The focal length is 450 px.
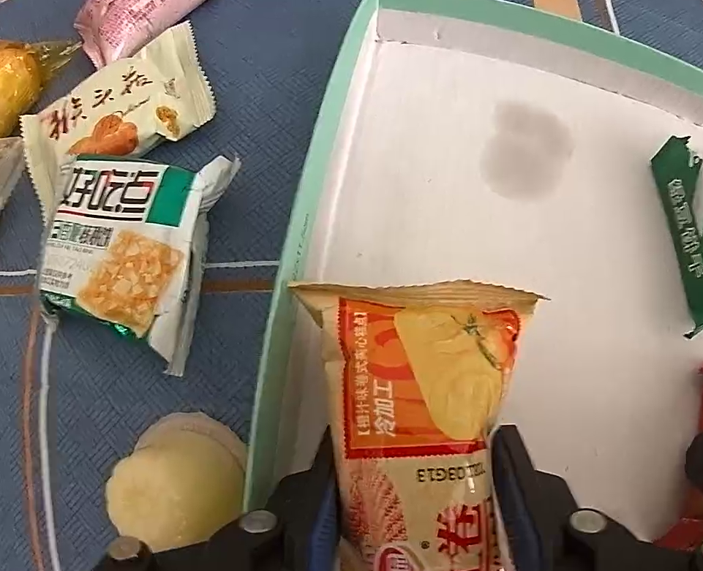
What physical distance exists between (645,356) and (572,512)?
84 millimetres

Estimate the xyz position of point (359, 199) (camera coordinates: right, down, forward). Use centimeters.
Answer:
(0.2, -2.9, 14.8)

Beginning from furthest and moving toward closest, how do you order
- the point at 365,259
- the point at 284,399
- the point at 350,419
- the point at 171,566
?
the point at 365,259 > the point at 284,399 > the point at 350,419 > the point at 171,566

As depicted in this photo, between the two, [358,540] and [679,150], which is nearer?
[358,540]

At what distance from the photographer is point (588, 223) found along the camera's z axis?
0.143 metres

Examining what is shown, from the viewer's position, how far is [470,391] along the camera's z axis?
93mm

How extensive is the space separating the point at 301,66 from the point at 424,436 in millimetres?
148

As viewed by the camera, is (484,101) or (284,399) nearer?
(284,399)

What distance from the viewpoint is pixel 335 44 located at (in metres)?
0.170

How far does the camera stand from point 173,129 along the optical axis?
0.152 meters

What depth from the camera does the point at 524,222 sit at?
0.470ft

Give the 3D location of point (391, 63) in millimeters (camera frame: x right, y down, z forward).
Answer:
(13, -90, 166)

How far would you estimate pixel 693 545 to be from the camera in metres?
0.095

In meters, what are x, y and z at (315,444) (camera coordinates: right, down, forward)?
(-0.011, 0.046, 0.126)

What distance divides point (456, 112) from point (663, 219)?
3.57 inches

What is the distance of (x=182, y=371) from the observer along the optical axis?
0.407 ft

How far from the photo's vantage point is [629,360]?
0.128m

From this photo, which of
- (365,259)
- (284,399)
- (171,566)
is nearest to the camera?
(171,566)

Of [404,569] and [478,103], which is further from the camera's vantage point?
[478,103]

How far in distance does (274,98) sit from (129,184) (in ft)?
0.216

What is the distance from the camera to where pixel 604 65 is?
5.98 inches

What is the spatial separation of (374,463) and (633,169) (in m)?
0.149

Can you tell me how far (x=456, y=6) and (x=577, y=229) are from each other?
9.8 cm
